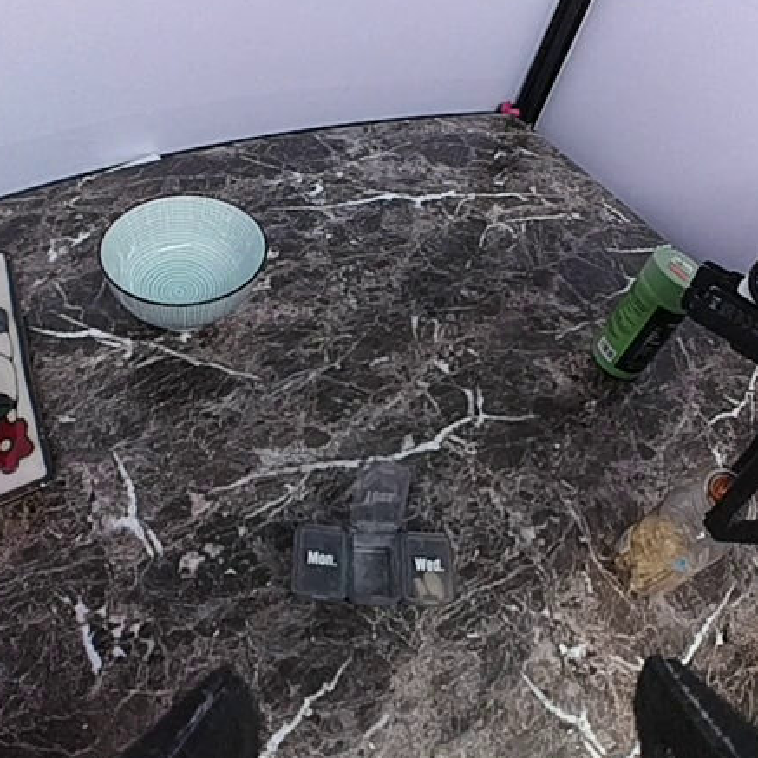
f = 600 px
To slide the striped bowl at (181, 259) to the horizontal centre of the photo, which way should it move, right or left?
right
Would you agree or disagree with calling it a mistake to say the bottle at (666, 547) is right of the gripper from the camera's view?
disagree
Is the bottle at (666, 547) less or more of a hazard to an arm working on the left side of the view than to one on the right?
less
